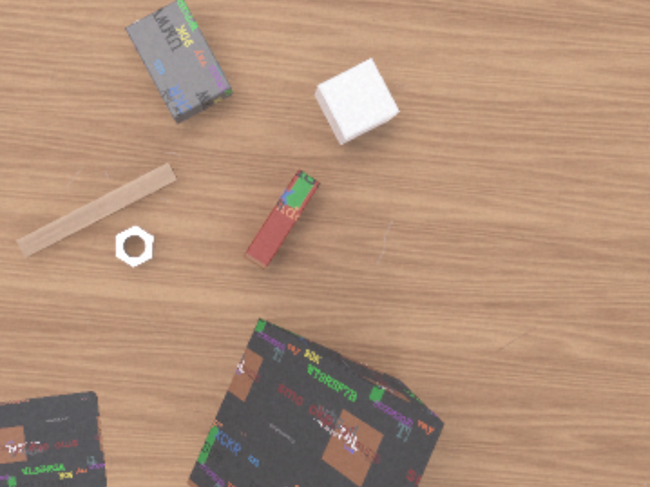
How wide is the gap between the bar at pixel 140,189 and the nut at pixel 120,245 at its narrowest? 1.2 centimetres.
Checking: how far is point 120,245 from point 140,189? 3.2 centimetres.
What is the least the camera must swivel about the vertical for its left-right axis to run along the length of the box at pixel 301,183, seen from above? 57 degrees.
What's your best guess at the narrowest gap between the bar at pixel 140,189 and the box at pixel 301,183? 5.3 centimetres.
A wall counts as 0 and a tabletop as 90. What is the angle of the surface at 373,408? 37 degrees.
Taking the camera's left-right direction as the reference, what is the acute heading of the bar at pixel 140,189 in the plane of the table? 27 degrees.
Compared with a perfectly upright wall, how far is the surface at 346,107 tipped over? 90 degrees.
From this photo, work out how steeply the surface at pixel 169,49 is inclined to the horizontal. 0 degrees.
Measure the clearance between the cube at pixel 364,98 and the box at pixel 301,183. 2.6 centimetres.
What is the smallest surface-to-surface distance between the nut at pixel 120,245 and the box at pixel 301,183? 4.9 centimetres.
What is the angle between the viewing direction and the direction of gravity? 5 degrees.
